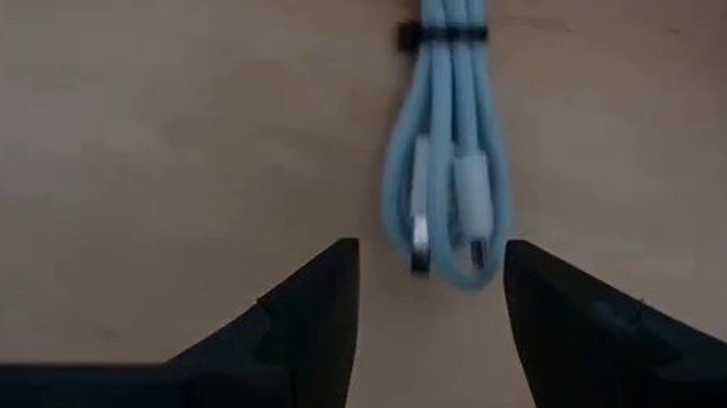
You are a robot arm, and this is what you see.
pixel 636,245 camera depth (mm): 136
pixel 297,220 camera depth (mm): 123
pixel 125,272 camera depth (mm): 121
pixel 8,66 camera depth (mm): 107
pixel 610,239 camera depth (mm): 134
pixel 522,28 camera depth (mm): 117
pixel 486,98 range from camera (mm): 108
